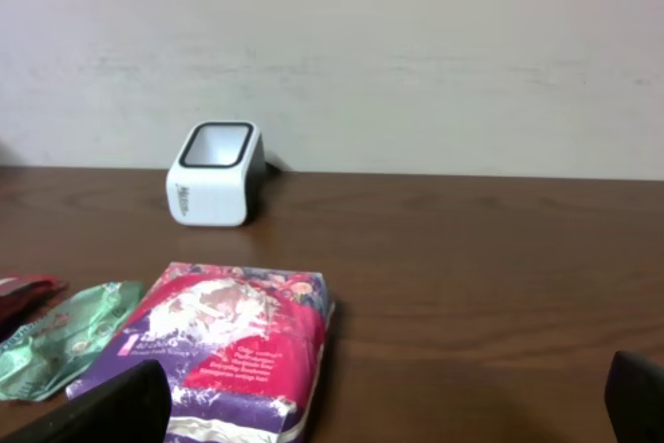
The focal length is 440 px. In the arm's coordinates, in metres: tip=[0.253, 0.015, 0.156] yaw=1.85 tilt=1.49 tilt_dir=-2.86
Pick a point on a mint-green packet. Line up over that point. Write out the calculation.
Mint-green packet: at (55, 345)
Spot straight below the gripper: below the image
Gap right in the image ~ -0.224 m
Gap up in the image ~ 0.153 m
Image right, in the arm's axes = (cos(yaw), sin(yaw)) = (cos(1.85), sin(1.85)) = (-0.276, 0.961)
Image up, in the arm's axes = (-sin(yaw), cos(yaw)) = (-0.961, -0.276)
Move = gap right * image right + gap up * image up = -0.224 * (-0.276, 0.961) + 0.153 * (-0.961, -0.276) = (-0.085, -0.257) m
Goal = tip + move = (0.253, 0.015) + (-0.085, -0.257) = (0.168, -0.242) m
Length of the move = sqrt((-0.085)**2 + (-0.257)**2) = 0.271 m
Lined up before moving (within 0.02 m)? 0.271 >= 0.02, so no
